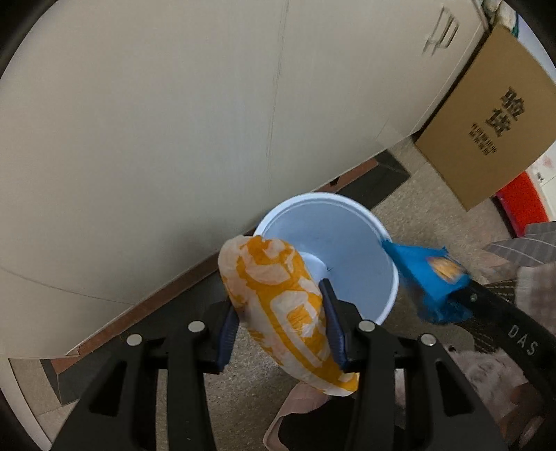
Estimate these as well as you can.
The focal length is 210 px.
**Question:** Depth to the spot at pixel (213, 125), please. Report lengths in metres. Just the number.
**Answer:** 0.189

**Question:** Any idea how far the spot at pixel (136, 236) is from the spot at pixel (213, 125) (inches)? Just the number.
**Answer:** 7.1

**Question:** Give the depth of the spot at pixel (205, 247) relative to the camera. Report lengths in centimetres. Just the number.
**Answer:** 45.2

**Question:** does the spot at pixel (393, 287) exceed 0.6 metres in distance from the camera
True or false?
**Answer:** false

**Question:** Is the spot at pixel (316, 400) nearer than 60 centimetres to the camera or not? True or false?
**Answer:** true

